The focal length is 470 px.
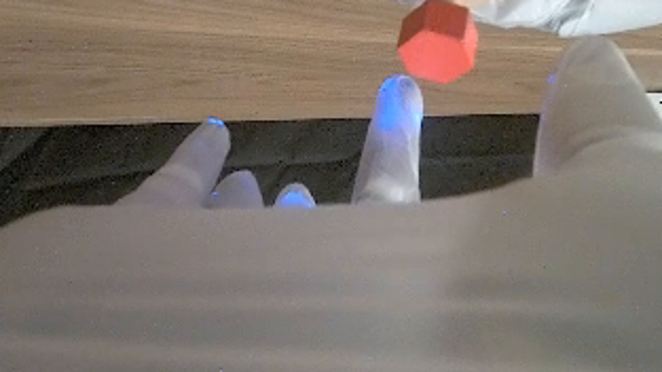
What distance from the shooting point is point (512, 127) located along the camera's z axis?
747 millimetres

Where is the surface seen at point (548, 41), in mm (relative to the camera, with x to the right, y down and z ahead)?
(252, -155, 535)

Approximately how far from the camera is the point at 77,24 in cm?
35.6

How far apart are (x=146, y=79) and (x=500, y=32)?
364 millimetres

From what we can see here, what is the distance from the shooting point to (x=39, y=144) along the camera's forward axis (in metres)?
0.485

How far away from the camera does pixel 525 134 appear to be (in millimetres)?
754

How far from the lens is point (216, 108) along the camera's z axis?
0.525 metres

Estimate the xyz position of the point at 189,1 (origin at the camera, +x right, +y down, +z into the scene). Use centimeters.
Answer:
(-10.9, -13.2, 35.6)

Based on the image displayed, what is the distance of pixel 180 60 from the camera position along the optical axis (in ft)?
1.404

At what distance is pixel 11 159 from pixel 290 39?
30.3 centimetres

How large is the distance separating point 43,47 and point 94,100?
0.088m

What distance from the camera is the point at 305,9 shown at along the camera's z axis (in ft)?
1.293

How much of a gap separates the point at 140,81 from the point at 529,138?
59.0cm

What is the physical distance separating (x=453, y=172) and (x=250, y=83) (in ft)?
1.102

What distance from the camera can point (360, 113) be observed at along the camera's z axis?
616 millimetres

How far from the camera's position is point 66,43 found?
0.375 m

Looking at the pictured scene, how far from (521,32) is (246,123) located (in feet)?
1.077

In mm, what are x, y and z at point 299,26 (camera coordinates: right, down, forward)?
(-28, -132, 415)
